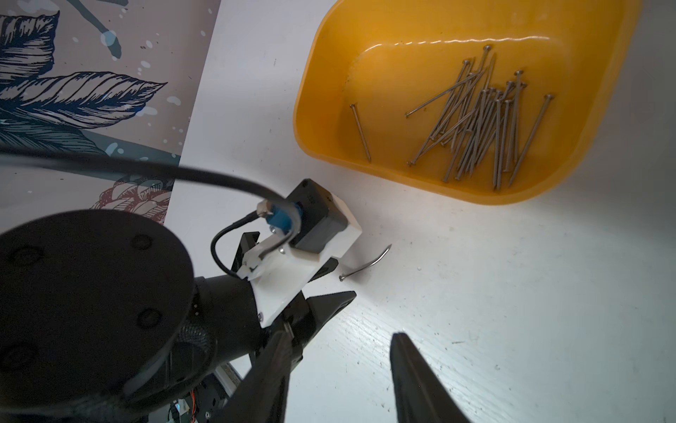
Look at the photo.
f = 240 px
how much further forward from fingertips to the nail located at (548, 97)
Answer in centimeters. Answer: 15.2 centimeters
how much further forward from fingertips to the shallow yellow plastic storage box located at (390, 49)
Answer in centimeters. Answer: 26.2 centimeters
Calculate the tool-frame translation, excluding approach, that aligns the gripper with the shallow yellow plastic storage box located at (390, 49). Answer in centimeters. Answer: right 5.8 centimeters, up 12.0 centimeters
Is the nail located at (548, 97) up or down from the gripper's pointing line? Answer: up
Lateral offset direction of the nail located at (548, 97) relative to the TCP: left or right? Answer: right
